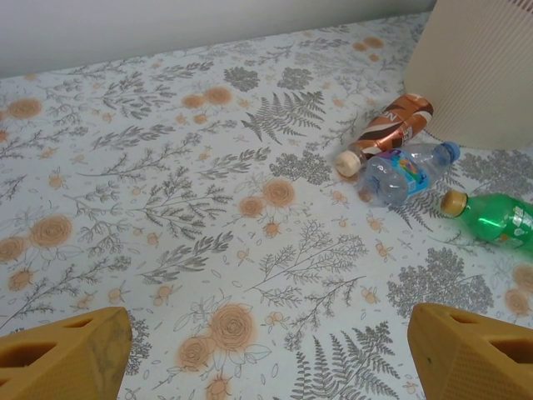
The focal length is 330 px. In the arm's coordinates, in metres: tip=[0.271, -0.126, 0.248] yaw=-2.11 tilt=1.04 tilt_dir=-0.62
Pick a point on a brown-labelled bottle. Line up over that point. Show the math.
Brown-labelled bottle: pixel (410, 112)
Going straight down, the gripper lands at: (234, 387)
Gap right in the image: about 0.226 m
Gap up in the image: about 0.327 m
Image right, in the arm's axes = (cos(yaw), sin(yaw)) = (cos(-2.11), sin(-2.11)) = (-0.513, -0.858)
Image up, in the arm's axes = (-sin(yaw), cos(yaw)) = (0.858, -0.513)
Move = gap right * image right + gap up * image up = 0.226 * (-0.513, -0.858) + 0.327 * (0.858, -0.513) = (0.165, -0.362) m
Target = tip + move = (0.271, -0.126) + (0.165, -0.362) = (0.436, -0.488) m
Length of the move = sqrt(0.165^2 + (-0.362)^2) = 0.398 m
Lined up to begin with (within 0.02 m)? 0.398 >= 0.02, so no
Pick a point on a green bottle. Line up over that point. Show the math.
Green bottle: pixel (498, 218)
Going straight down, the gripper lands at: (234, 387)
Gap right in the image: about 0.300 m
Gap up in the image: about 0.170 m
Image right, in the arm's axes = (cos(yaw), sin(yaw)) = (cos(-2.11), sin(-2.11)) = (-0.513, -0.858)
Image up, in the arm's axes = (-sin(yaw), cos(yaw)) = (0.858, -0.513)
Move = gap right * image right + gap up * image up = 0.300 * (-0.513, -0.858) + 0.170 * (0.858, -0.513) = (-0.008, -0.345) m
Target = tip + move = (0.271, -0.126) + (-0.008, -0.345) = (0.263, -0.471) m
Length of the move = sqrt((-0.008)^2 + (-0.345)^2) = 0.345 m
Lined up to begin with (within 0.02 m)? 0.345 >= 0.02, so no
